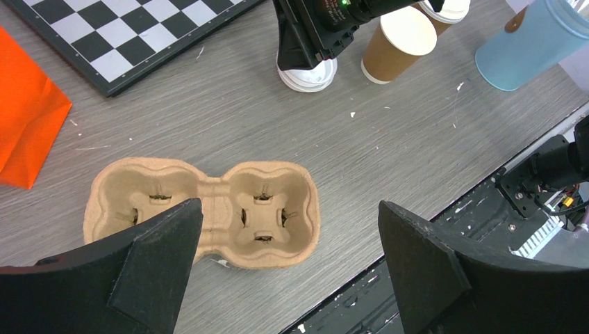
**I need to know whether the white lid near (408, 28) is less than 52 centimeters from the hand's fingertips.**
yes

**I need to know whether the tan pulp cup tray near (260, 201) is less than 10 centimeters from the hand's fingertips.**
no

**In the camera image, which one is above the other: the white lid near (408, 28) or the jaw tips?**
the white lid near (408, 28)

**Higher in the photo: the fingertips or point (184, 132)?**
point (184, 132)

